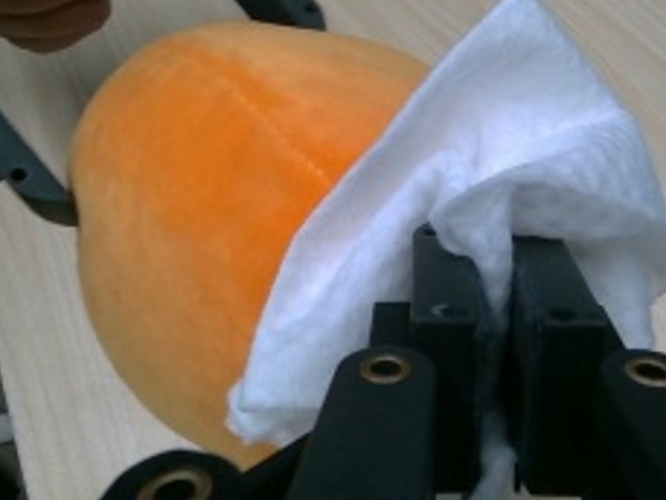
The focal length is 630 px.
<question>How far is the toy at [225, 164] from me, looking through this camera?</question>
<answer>11.2cm</answer>
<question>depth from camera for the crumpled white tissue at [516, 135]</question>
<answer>9.8cm</answer>
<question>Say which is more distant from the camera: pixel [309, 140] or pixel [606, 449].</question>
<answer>Pixel [309, 140]</answer>
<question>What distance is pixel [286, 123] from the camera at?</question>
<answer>10.9cm</answer>
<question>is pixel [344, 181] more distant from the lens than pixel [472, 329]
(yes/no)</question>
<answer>Yes</answer>
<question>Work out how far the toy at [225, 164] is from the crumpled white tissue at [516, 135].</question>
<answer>5.0cm</answer>
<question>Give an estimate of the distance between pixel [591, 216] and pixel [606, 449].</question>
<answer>3.7cm</answer>
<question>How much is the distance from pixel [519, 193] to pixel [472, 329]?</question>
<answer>2.5cm</answer>
